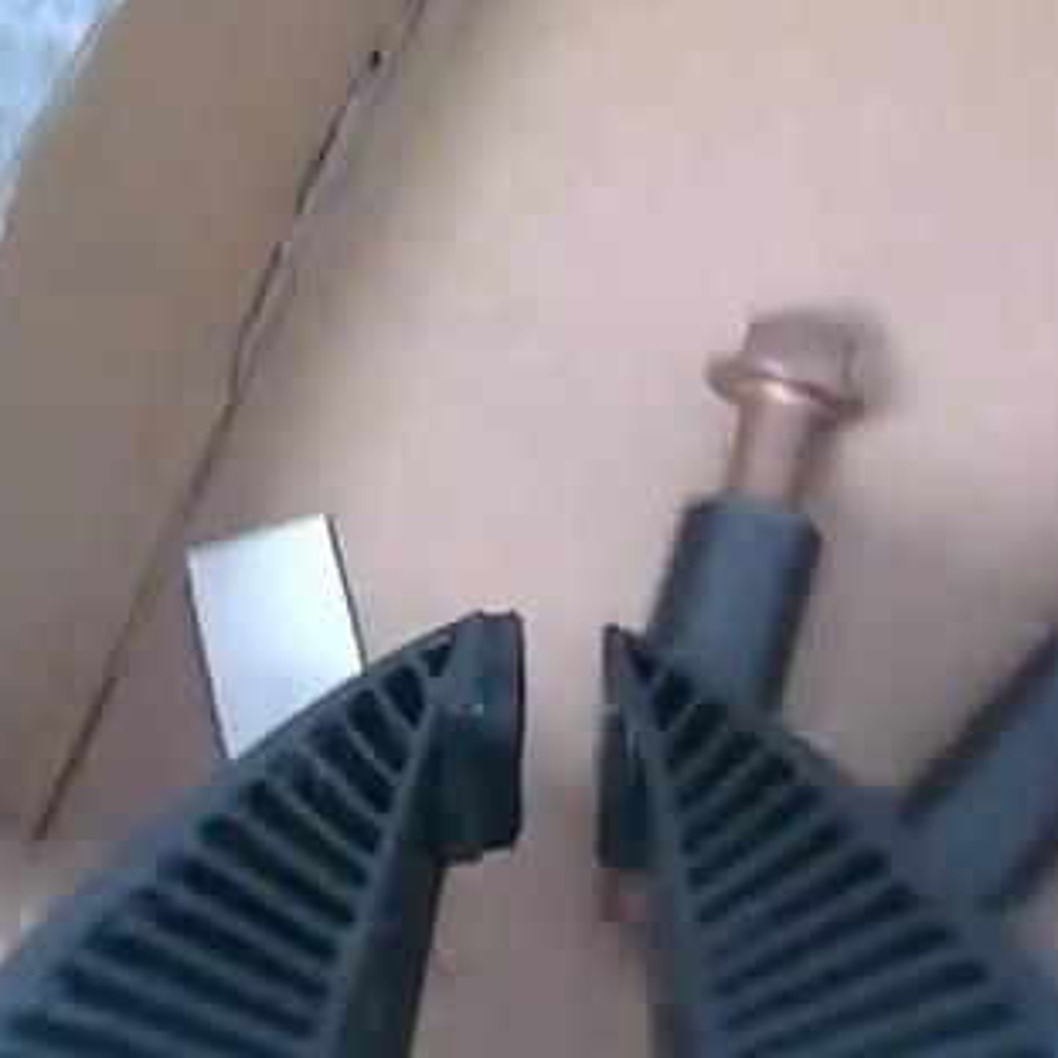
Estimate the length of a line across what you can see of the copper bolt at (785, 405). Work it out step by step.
Actual size ≈ 2.5 cm
Opposite edges: (785, 314), (785, 505)
Apparent size = 505 − 314 = 191 px
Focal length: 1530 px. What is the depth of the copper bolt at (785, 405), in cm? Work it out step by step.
Depth = focal length × actual size ÷ apparent size = 1530 × 2.5 ÷ 191 = 20.0 cm
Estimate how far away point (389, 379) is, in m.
0.201
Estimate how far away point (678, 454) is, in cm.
19.9
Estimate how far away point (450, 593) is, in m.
0.192
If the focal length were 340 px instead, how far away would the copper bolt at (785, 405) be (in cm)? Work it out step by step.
Depth = focal length × actual size ÷ apparent size = 340 × 2.5 ÷ 191 = 4.5 cm
